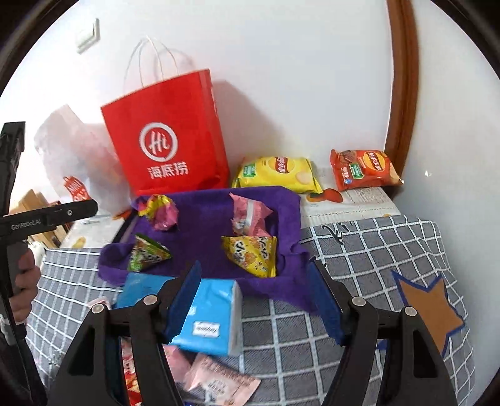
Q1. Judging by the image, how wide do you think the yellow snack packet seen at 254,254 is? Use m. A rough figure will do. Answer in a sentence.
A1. The yellow snack packet seen at 254,254 measures 0.05 metres across.

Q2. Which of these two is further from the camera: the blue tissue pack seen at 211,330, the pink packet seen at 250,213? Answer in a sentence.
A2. Between the blue tissue pack seen at 211,330 and the pink packet seen at 250,213, the more distant from the lens is the pink packet.

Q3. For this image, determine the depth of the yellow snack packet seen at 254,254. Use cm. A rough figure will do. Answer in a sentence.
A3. In camera coordinates, the yellow snack packet seen at 254,254 has a depth of 25 centimetres.

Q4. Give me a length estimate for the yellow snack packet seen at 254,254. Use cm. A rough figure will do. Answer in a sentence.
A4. Based on the photo, the length of the yellow snack packet seen at 254,254 is estimated at 7 centimetres.

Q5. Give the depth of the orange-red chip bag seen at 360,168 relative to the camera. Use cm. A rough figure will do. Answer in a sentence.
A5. The camera is separated from the orange-red chip bag seen at 360,168 by 40 centimetres.

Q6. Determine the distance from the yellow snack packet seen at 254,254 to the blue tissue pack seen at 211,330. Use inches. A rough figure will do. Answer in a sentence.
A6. A string stretched from the yellow snack packet seen at 254,254 to the blue tissue pack seen at 211,330 would measure 4 inches.

